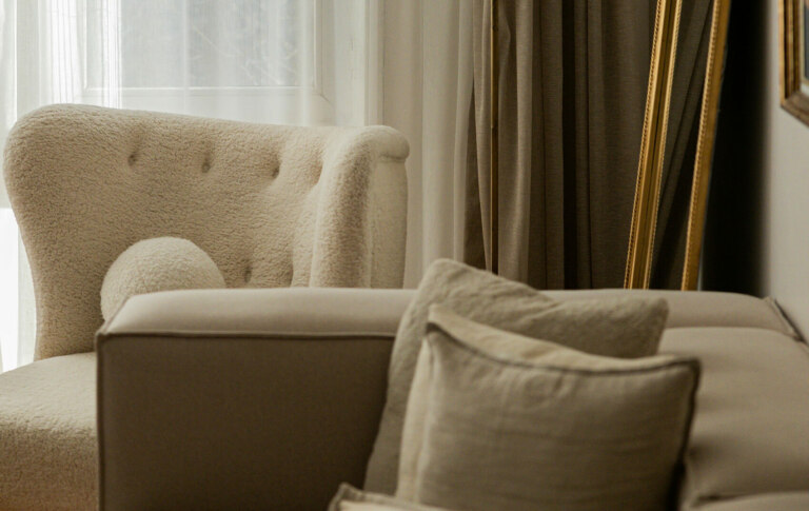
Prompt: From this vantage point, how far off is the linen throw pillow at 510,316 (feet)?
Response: From where the picture was taken, the linen throw pillow at 510,316 is about 6.9 feet away.

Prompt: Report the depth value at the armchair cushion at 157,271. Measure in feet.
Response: The distance from the camera to the armchair cushion at 157,271 is 9.3 feet.

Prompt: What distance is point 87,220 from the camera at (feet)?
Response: The estimated depth of point 87,220 from the camera is 9.9 feet.

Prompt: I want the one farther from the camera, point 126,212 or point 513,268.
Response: Of the pair point 126,212 and point 513,268, the one farther out is point 513,268.

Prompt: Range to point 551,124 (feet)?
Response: The estimated depth of point 551,124 from the camera is 12.2 feet.

